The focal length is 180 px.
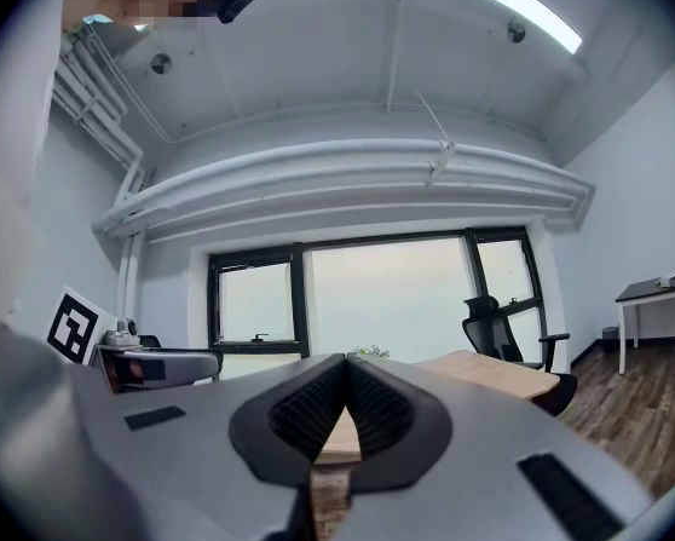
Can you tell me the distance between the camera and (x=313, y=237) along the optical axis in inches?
59.61

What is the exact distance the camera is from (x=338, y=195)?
4.347 ft

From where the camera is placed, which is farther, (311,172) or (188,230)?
(188,230)

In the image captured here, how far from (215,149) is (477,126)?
2965mm

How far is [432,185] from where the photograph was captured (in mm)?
1196

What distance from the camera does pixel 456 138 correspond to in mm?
1431

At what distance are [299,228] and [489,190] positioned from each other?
68.21 inches

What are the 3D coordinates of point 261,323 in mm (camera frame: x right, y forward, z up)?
(-670, 1535, -472)

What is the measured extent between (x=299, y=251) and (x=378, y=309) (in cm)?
84.8

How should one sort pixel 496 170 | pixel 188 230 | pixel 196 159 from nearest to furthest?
pixel 496 170
pixel 188 230
pixel 196 159

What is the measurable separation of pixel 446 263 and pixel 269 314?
1714 mm

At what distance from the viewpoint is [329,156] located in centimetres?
90.2

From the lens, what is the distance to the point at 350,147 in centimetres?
87.2

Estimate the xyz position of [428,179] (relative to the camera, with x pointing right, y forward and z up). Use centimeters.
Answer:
(64.4, 112.5, 64.4)

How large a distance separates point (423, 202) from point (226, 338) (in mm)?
2120

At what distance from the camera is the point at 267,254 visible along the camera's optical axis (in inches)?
62.85

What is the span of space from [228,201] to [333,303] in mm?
1141

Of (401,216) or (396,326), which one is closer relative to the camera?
(401,216)

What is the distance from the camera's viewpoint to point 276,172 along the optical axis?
3.358 ft

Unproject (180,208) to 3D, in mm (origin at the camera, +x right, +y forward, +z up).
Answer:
(-1214, 1133, 465)

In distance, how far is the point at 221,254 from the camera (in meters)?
1.615

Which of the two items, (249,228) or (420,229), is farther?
(420,229)

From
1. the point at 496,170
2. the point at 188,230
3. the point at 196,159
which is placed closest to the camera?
the point at 496,170
